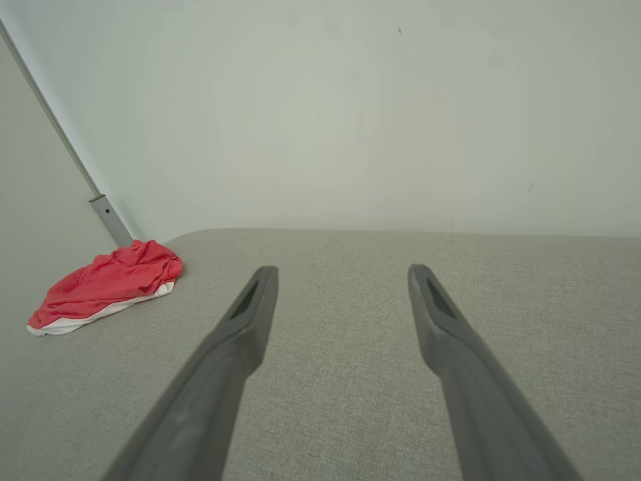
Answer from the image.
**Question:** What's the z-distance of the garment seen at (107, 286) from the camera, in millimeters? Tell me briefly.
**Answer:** Looking through the camera, the garment seen at (107, 286) is about 466mm away.

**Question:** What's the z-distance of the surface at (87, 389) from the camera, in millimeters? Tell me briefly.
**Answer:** Looking through the camera, the surface at (87, 389) is about 329mm away.

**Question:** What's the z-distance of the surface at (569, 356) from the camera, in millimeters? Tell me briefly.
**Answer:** Looking through the camera, the surface at (569, 356) is about 213mm away.

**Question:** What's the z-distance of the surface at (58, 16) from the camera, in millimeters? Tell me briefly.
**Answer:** Looking through the camera, the surface at (58, 16) is about 727mm away.

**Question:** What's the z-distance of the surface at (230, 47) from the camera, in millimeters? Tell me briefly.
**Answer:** Looking through the camera, the surface at (230, 47) is about 576mm away.

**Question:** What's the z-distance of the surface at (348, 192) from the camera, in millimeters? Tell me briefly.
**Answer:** Looking through the camera, the surface at (348, 192) is about 617mm away.

